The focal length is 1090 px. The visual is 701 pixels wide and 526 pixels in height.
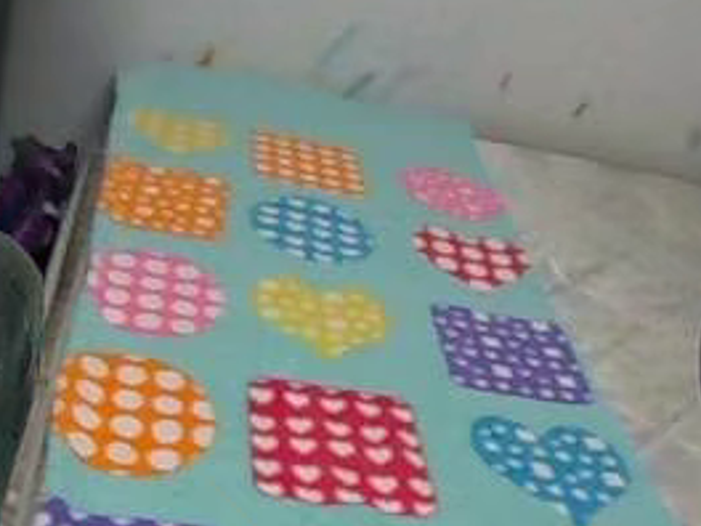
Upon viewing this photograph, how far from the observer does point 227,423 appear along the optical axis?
2.540ft

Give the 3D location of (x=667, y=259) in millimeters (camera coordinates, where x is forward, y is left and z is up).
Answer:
(1275, -369, 5)

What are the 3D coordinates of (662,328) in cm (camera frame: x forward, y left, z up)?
(110.2, -31.3, -6.5)

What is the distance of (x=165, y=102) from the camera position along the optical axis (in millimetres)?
1253

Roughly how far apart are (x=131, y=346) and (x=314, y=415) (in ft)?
0.489

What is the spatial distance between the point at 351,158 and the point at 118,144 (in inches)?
11.23

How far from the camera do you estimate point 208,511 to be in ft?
2.274

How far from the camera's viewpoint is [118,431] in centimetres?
73.6

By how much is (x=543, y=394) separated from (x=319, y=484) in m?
0.260

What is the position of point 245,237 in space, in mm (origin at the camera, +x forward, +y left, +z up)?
(1023, 100, 24)

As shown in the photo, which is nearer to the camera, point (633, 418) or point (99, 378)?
point (99, 378)

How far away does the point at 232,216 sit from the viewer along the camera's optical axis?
105.4cm

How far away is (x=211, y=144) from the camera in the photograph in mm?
1184

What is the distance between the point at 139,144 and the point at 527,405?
1.632 ft

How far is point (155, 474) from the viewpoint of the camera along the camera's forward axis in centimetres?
71.0

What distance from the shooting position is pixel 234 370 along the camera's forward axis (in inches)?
32.90

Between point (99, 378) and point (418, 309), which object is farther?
point (418, 309)

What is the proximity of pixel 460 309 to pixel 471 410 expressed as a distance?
6.25 inches

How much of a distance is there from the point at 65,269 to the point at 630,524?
51.5cm

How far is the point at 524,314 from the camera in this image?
104.3 cm
